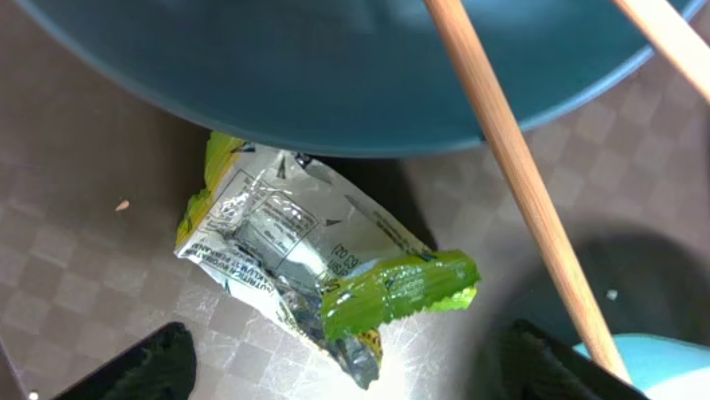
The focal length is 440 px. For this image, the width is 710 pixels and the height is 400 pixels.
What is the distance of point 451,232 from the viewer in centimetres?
15.4

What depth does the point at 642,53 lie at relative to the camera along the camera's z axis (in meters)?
0.10

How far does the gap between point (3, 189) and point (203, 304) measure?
0.07 metres

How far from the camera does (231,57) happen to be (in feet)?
0.40

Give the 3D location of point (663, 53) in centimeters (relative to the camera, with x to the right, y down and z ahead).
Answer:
(6.8, -3.2, 9.6)

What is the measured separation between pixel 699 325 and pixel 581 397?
0.14 m

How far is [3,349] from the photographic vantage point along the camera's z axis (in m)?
0.14

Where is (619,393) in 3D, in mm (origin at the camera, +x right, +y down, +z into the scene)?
(40, 29, 67)

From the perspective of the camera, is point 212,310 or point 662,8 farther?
point 212,310

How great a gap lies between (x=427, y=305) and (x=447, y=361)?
56mm

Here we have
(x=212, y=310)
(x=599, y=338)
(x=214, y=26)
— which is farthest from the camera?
(x=212, y=310)

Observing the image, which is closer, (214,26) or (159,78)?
(159,78)

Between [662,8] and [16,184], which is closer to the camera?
[662,8]

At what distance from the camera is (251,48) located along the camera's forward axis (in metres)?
0.13

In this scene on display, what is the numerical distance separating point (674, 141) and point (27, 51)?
22.1 cm

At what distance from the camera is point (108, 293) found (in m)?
0.14

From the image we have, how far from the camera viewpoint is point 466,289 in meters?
0.12

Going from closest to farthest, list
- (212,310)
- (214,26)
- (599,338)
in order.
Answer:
(599,338) → (214,26) → (212,310)

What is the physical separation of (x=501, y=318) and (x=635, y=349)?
1.63 inches

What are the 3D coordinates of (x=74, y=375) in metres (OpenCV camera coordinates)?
(-0.096, 0.060, 0.146)

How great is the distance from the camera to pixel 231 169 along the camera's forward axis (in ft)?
0.40

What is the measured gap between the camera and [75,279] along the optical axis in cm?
14.2

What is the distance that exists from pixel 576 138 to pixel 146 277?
0.15m
